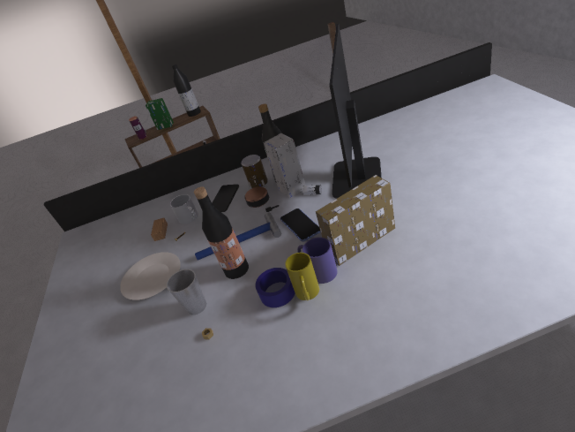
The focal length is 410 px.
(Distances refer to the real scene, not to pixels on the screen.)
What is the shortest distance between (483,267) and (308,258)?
17.39 inches

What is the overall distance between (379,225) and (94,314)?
88.9 cm

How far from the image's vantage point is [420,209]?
1242 millimetres

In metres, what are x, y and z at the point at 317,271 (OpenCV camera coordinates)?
(0.078, 0.147, 1.088)

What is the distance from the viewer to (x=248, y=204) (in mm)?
1469

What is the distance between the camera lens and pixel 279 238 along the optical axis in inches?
51.40

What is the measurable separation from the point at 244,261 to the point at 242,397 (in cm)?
40.1

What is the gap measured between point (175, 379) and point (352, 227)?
0.585 metres

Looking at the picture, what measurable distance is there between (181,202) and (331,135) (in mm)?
678

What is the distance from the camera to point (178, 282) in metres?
1.138

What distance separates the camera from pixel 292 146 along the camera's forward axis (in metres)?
1.366

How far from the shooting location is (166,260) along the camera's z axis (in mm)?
1347

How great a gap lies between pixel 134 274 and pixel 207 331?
1.302ft

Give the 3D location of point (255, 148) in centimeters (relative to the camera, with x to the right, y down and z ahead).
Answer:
(-13.5, -28.3, 173.0)

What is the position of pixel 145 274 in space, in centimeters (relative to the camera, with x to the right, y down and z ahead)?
(-45.8, 18.7, 132.7)

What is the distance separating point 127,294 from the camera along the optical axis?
4.132 feet

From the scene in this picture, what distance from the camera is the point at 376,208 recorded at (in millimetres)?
1121

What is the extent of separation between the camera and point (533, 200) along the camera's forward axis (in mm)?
1154
